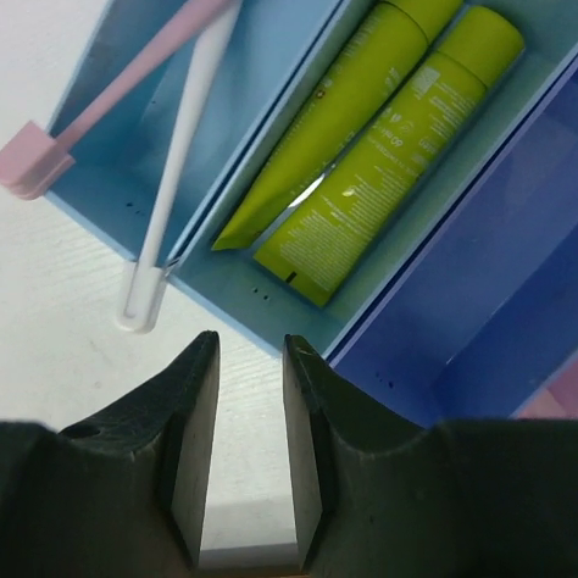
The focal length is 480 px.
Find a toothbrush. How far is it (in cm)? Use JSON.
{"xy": [143, 290], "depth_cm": 18.7}
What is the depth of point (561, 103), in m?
0.219
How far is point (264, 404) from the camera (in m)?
0.292
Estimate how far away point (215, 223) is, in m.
0.208
